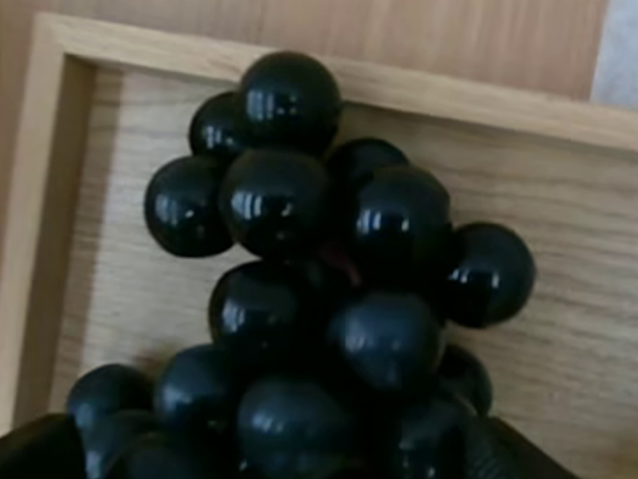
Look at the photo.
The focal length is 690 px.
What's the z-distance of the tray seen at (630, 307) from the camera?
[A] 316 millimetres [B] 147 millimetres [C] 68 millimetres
B
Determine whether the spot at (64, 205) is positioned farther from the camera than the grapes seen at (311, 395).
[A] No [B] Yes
B
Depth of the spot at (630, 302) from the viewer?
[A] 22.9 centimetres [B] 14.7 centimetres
B
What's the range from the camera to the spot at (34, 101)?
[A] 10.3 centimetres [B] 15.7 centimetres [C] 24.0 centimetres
B
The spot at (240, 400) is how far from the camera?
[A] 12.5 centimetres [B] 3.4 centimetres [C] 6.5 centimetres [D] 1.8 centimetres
A
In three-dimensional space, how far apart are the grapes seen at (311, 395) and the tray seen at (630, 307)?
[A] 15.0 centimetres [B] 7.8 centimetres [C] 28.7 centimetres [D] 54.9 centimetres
B
